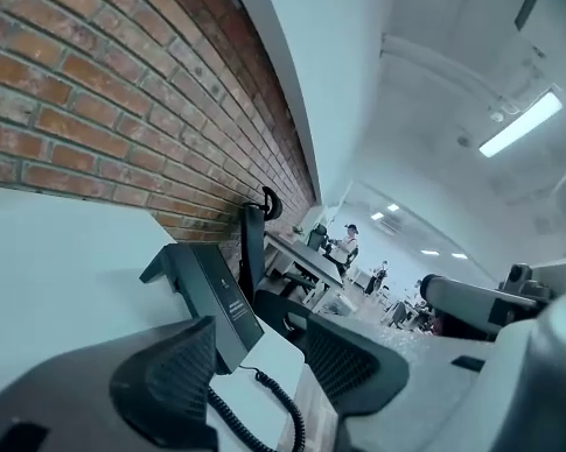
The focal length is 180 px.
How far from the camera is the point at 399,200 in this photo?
104.37 inches

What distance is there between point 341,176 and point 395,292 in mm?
4257

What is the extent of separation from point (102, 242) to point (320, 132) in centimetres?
117.8

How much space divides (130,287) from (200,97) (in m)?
0.544

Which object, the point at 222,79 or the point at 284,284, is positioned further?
the point at 284,284

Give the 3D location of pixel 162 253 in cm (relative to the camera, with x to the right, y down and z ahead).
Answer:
(-16.6, 3.8, 20.9)

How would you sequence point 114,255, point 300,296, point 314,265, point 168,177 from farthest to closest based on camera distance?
point 300,296 > point 314,265 > point 168,177 > point 114,255

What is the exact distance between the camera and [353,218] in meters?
5.225

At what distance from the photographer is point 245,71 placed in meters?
0.506

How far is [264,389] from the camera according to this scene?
19.4 centimetres

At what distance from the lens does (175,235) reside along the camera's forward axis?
656mm

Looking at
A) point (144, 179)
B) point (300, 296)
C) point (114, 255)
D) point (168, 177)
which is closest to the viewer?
point (114, 255)

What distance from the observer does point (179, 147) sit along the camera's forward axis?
1.548ft

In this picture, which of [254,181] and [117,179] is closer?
[117,179]

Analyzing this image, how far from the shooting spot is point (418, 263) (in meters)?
4.683

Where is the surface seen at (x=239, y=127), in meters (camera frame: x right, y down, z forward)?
(-0.169, -0.407, 0.657)

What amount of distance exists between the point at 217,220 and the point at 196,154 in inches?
15.76

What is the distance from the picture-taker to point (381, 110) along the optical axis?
236.8cm

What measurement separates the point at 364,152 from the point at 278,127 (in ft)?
8.322

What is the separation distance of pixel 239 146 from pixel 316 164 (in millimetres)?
797

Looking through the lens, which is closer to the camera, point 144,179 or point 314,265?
point 144,179

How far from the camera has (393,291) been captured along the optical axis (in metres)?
4.871

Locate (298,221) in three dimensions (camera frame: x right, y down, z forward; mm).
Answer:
(235, -64, 2717)
